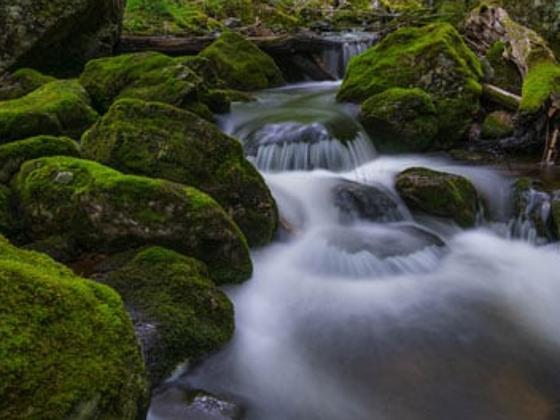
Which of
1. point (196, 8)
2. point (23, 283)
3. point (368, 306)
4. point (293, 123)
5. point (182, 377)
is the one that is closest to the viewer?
point (23, 283)

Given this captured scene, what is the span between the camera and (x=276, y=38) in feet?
46.6

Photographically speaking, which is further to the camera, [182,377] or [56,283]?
[182,377]

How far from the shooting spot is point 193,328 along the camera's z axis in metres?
3.98

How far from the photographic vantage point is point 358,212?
22.9 ft

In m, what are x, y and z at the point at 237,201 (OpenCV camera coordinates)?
(-0.43, -0.08, 5.70)

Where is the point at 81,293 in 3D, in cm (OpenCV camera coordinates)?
(-88, 38, 239)

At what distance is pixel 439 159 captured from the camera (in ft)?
29.0

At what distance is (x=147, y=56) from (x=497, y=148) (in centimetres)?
621

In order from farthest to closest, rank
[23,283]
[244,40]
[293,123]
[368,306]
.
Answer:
[244,40]
[293,123]
[368,306]
[23,283]

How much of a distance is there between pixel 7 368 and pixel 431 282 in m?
4.60

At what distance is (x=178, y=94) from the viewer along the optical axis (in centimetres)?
838

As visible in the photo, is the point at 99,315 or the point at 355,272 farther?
the point at 355,272

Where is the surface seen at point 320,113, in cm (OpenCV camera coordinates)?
(82, -181, 1001)

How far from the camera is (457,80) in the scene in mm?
9300

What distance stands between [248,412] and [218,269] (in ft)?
5.11

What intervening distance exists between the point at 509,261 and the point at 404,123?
12.0ft

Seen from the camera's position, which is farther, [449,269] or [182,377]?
[449,269]

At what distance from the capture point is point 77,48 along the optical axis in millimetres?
10607

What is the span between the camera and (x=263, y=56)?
1324 centimetres

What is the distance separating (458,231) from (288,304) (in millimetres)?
2891

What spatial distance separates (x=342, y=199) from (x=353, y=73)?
477 centimetres

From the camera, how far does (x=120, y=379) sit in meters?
2.28
